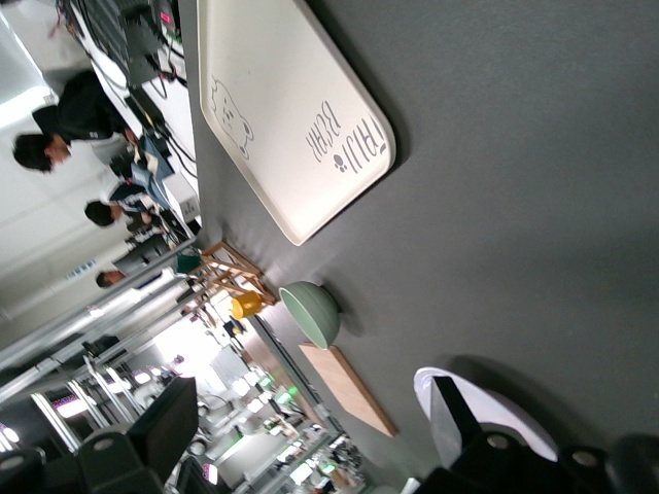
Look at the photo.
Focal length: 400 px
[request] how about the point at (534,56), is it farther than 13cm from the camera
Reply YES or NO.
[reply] YES
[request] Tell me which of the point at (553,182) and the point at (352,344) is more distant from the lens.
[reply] point at (352,344)
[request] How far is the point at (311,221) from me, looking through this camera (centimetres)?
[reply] 54.2
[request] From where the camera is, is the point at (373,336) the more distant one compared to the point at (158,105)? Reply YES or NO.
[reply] NO
